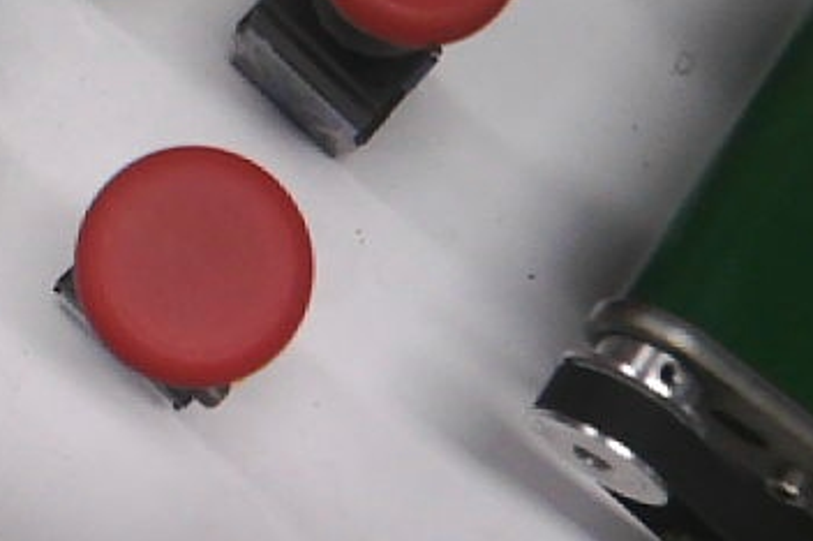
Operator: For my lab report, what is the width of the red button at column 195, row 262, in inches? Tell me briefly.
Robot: To fit around the red button at column 195, row 262, the fingers should spread 1.5 inches.
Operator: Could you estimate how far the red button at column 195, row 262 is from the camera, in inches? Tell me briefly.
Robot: Measured from the camera, the red button at column 195, row 262 is 7.0 inches away.
